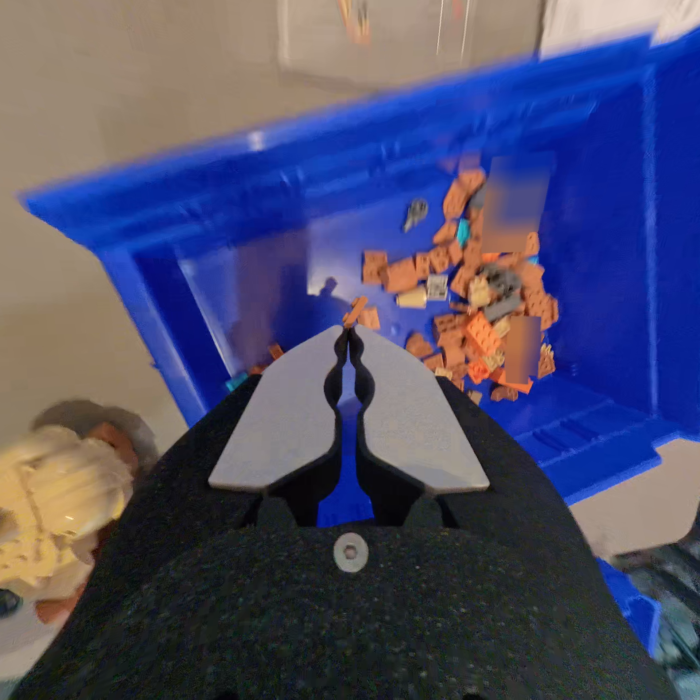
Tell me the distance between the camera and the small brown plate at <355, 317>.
209 millimetres.

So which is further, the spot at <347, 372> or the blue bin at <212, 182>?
The spot at <347, 372>.

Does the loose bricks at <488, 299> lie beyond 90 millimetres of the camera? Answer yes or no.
Yes.

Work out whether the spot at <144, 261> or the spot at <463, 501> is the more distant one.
The spot at <144, 261>.

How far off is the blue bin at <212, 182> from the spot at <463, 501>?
138 millimetres.

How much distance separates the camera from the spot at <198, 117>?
181 millimetres.

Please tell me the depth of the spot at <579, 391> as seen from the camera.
239 millimetres.

